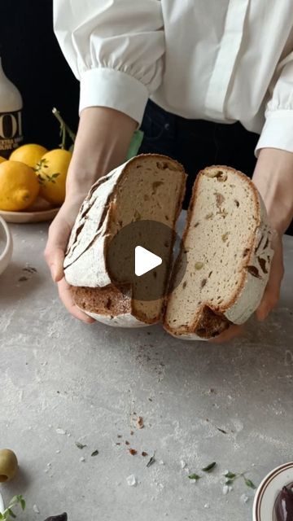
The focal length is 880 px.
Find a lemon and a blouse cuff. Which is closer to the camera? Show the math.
Lemon: at (54, 175), depth ≈ 123.7 cm
Blouse cuff: at (113, 92), depth ≈ 112.1 cm
Compare the depths: 112.1 < 123.7
Closer: blouse cuff
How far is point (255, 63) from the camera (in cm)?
110.1
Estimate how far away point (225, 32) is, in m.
1.10
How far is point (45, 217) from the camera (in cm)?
124.5
